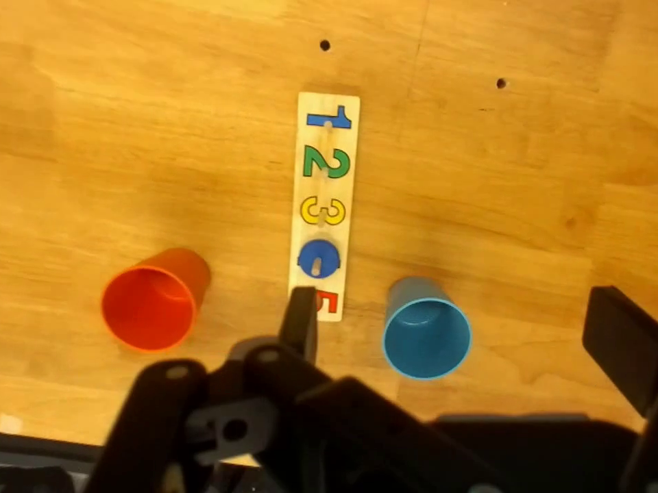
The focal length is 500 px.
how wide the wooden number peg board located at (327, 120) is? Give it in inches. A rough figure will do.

Somewhere near 2 inches.

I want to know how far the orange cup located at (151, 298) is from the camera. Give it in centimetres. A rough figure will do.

I'd say 48 centimetres.

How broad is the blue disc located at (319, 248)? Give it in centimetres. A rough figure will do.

My estimate is 4 centimetres.

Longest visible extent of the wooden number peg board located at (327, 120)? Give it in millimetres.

About 197 millimetres, I think.

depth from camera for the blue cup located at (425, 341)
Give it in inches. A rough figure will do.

It's 20 inches away.

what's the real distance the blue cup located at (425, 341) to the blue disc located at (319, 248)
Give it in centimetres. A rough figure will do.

Straight line: 14 centimetres.

